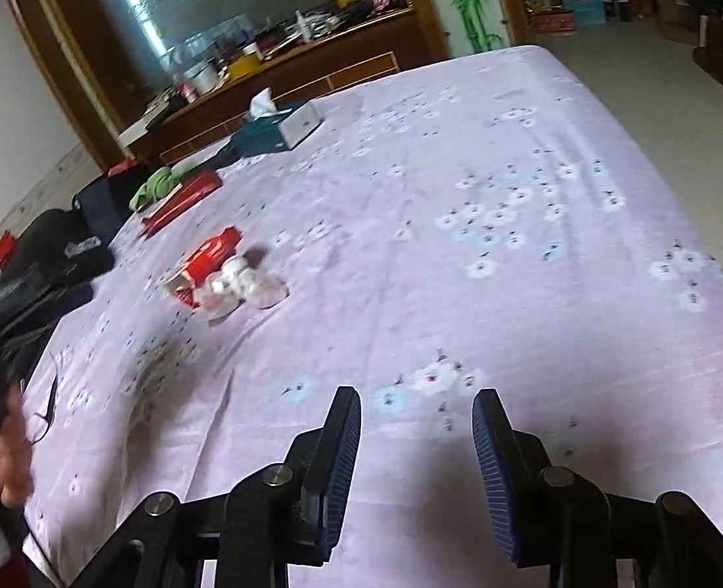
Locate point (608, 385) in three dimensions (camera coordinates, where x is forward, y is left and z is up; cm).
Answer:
(17.6, -12.6, -4.8)

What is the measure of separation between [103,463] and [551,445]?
377 millimetres

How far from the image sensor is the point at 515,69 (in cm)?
52.8

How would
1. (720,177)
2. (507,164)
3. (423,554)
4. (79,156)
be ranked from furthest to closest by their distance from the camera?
(79,156)
(720,177)
(507,164)
(423,554)

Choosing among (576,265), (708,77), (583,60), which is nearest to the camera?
(576,265)

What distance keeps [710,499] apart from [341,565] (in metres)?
0.182

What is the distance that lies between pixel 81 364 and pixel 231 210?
12.17 inches

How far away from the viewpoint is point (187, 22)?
2.352 metres

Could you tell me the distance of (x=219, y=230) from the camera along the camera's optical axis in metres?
0.513

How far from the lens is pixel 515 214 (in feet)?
0.987

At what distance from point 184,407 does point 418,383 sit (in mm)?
202

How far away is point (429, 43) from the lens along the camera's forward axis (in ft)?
3.277

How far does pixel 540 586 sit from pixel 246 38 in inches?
57.86

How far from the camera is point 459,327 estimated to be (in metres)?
0.248

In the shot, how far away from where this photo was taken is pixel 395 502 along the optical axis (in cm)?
18.8

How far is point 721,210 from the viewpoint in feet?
3.368

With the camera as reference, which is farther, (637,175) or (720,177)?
(720,177)

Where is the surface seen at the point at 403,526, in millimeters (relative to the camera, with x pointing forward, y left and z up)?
(176, -18, -116)

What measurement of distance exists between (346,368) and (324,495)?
18.7 cm

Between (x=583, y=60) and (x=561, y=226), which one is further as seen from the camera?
(x=583, y=60)

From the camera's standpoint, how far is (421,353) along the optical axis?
0.813 ft

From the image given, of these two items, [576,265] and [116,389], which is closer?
[576,265]

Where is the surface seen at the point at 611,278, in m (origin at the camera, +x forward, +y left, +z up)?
(0.217, -0.155, 0.010)
